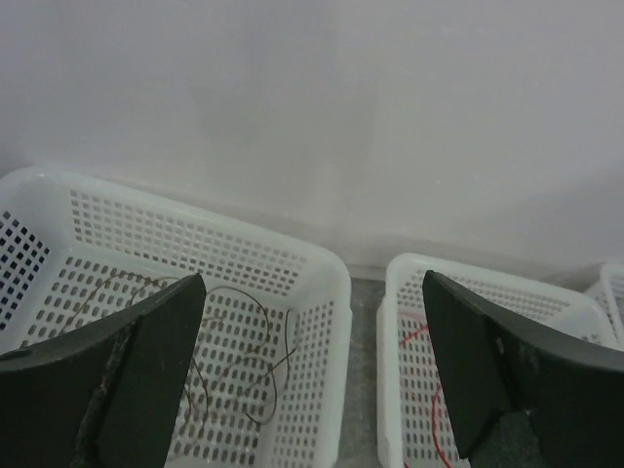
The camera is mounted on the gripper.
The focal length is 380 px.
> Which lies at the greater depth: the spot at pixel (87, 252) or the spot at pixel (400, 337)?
The farther one is the spot at pixel (400, 337).
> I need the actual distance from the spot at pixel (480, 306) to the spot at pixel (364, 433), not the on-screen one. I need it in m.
They're about 0.404 metres apart.
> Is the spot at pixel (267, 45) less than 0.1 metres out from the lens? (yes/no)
no
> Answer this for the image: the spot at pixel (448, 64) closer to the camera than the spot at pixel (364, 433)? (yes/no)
yes
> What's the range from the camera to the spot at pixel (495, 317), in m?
0.097 metres.
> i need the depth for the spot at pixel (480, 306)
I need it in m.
Roughly 0.105 metres.
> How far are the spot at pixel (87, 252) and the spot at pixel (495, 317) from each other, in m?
Straight line: 0.451 metres.
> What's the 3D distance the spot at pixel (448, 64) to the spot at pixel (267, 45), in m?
The distance is about 0.130 metres.
